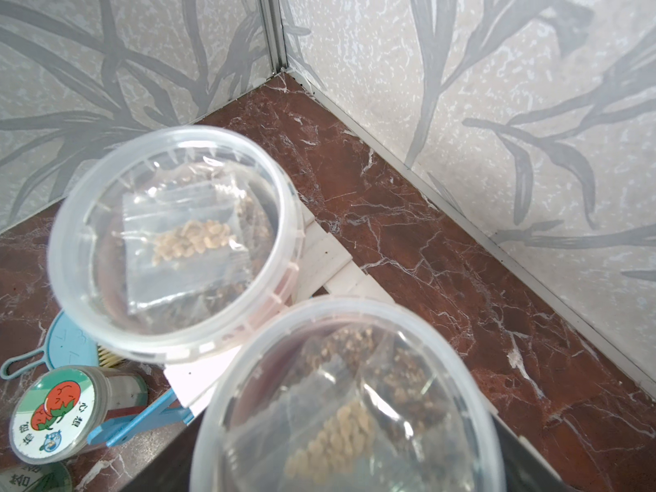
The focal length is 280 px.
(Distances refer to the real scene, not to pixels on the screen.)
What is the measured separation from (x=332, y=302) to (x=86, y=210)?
0.253 feet

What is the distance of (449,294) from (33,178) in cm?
73.7

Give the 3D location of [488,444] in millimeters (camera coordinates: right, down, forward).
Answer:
(36, 41, 60)

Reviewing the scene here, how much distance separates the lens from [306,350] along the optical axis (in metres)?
0.07

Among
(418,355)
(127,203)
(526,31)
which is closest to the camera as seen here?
(418,355)

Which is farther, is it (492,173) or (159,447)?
(492,173)

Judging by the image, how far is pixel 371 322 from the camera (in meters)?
0.07

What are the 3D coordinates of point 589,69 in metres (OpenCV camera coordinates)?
(0.258, -0.161, 0.259)

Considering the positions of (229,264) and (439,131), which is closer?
(229,264)

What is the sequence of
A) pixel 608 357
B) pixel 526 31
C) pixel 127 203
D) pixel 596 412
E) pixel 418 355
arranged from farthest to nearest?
pixel 608 357 > pixel 596 412 > pixel 526 31 > pixel 127 203 > pixel 418 355

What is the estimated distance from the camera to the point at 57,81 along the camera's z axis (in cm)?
45.7

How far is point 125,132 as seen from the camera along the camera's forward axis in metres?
0.57

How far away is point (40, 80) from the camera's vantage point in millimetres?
445

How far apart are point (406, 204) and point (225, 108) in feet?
1.33

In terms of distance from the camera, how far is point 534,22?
0.893ft

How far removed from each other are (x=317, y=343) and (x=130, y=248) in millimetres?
61

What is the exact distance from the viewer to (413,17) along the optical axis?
366 millimetres

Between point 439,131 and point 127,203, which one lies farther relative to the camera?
point 439,131

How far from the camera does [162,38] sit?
1.656 ft

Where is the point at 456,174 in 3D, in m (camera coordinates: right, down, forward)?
(0.218, -0.112, 0.459)

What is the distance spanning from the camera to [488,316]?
40.6 centimetres

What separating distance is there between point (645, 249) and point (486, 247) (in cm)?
18.8

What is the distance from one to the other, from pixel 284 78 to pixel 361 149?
244mm
